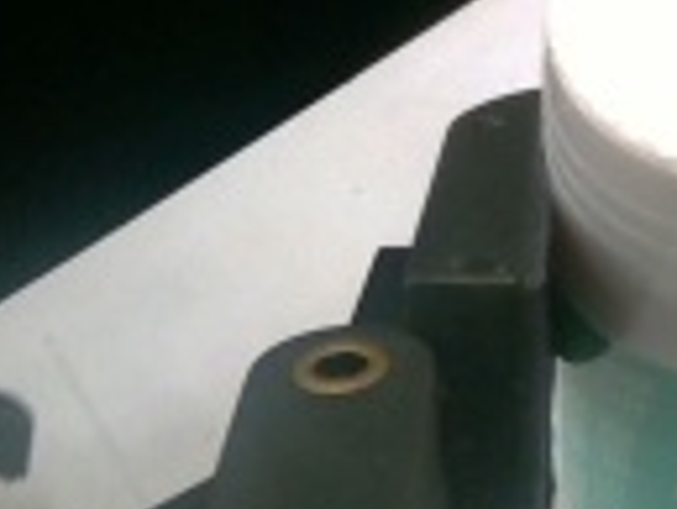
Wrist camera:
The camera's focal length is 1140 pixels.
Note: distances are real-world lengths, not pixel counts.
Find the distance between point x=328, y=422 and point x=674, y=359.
33 mm
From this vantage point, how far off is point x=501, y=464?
79 mm
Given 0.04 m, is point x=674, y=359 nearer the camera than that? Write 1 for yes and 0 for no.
0
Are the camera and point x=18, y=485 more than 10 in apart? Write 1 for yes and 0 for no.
1
